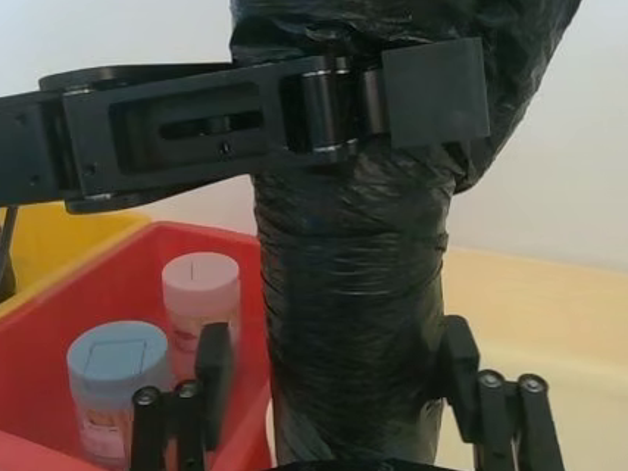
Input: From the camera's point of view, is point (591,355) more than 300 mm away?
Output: Yes.
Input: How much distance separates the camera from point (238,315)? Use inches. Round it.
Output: 15 in.
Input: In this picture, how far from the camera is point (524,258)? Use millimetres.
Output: 423 mm.
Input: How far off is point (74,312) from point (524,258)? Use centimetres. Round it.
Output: 32 cm.
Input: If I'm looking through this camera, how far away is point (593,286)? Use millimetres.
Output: 411 mm.
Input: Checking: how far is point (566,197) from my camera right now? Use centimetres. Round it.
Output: 44 cm.
